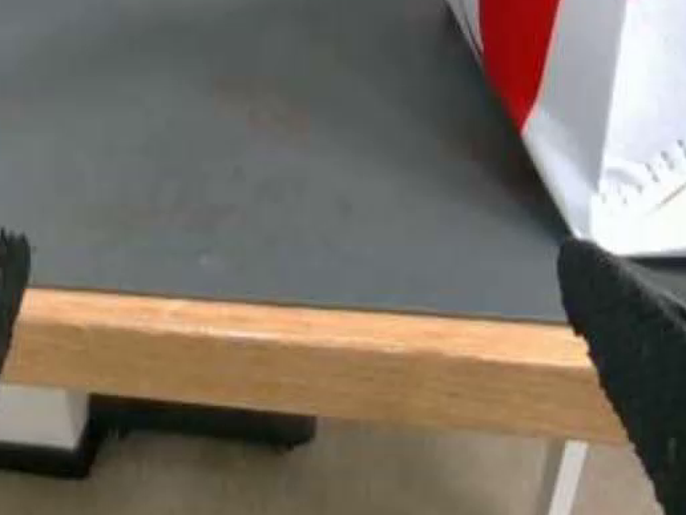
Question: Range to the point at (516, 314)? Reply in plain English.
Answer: The depth at the point at (516, 314) is 0.219 m.

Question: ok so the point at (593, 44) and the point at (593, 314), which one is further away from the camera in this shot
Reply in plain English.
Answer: As for the point at (593, 44) and the point at (593, 314), the farther away is the point at (593, 44).

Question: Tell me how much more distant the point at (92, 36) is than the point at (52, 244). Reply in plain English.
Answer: The depth of the point at (92, 36) minus the depth of the point at (52, 244) comes out to 0.180 m.

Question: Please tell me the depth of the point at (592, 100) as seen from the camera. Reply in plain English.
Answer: The distance between the lens and the point at (592, 100) is 0.223 m.

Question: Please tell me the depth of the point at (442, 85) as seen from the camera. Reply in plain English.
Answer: The camera's distance to the point at (442, 85) comes out to 0.365 m.

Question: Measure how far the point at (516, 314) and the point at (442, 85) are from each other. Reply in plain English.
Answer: The real-world distance between the point at (516, 314) and the point at (442, 85) is approximately 0.168 m.

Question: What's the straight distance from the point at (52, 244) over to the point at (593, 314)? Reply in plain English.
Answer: The point at (52, 244) and the point at (593, 314) sit about 0.193 m from each other.

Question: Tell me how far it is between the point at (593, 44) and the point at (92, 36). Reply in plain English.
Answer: Taking depth into account, the point at (593, 44) and the point at (92, 36) are 0.323 m apart.

